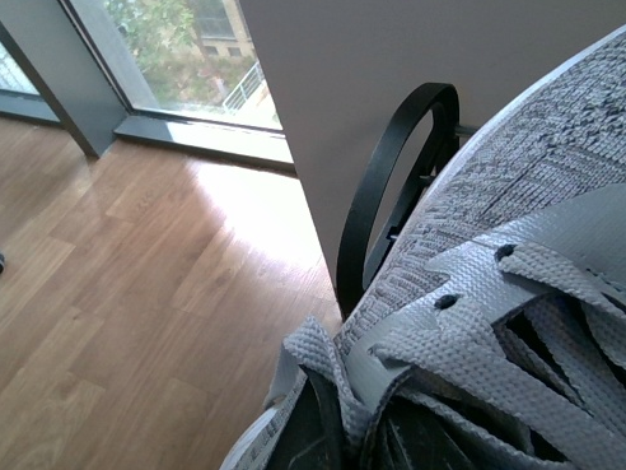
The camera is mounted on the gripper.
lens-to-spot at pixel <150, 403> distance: 95.9 cm.
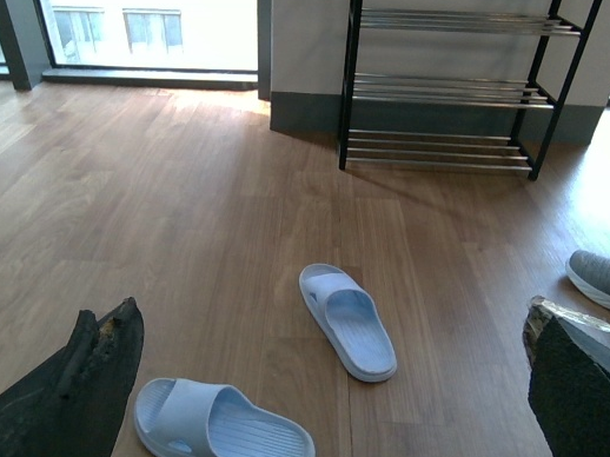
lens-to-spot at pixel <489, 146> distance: 134.2 cm.
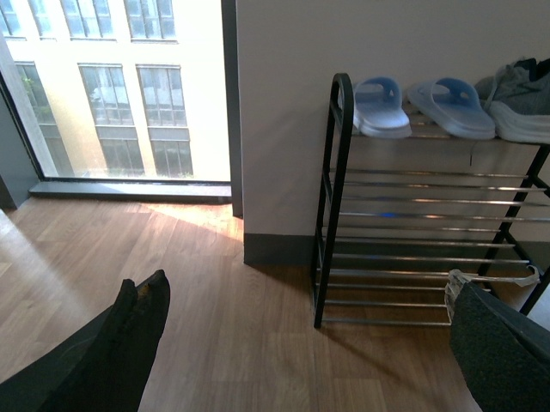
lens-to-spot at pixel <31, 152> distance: 131.7 cm.
